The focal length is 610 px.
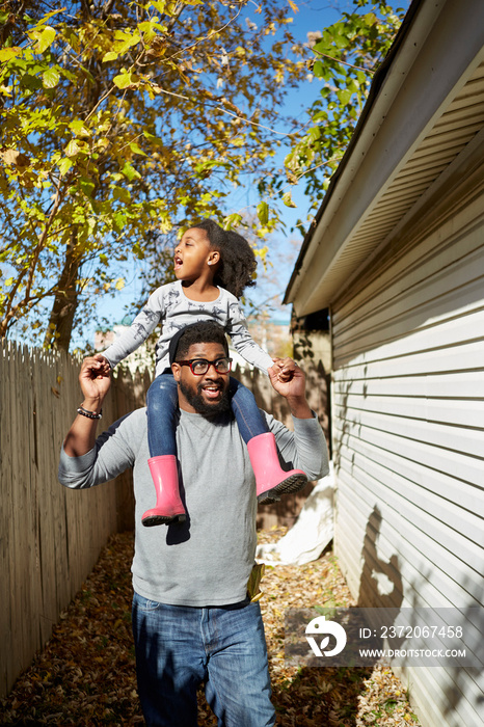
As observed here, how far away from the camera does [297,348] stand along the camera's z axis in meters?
8.93

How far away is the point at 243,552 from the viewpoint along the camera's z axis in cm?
238

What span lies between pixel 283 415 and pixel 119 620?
166 inches

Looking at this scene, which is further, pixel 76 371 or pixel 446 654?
pixel 76 371

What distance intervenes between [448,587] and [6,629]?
2653mm

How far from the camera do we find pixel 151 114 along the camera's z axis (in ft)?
25.8

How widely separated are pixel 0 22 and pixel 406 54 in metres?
3.31

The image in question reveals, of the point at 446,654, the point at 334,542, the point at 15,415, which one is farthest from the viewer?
the point at 334,542

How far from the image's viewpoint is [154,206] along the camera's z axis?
5738 millimetres

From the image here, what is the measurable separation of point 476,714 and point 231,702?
125 centimetres

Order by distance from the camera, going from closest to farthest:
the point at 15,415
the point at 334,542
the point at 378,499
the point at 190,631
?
the point at 190,631, the point at 15,415, the point at 378,499, the point at 334,542

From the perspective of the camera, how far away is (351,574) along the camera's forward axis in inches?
247

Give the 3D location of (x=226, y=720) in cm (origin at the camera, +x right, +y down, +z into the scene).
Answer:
(-6, 133, 227)

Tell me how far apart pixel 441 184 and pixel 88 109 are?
3597mm

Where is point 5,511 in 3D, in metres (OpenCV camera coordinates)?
(-1.52, 0.95, 3.89)

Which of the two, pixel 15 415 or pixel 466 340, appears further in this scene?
pixel 15 415

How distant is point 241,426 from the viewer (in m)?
2.57

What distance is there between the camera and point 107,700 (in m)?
4.11

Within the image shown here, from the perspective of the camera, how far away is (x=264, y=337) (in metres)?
42.7

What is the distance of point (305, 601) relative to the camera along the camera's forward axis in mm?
6160

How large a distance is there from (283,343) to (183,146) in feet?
115

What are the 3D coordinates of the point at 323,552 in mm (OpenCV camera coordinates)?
(1051, 2431, 7828)

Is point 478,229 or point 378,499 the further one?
point 378,499
